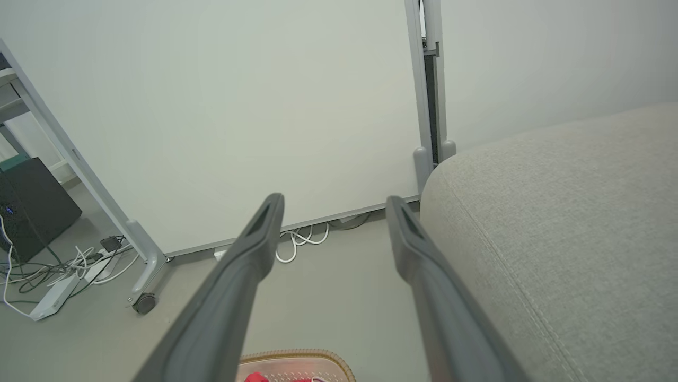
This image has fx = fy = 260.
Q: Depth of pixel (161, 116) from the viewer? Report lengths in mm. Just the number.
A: 666
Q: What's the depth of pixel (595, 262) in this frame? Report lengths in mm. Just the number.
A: 211
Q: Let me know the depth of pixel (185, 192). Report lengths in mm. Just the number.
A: 787
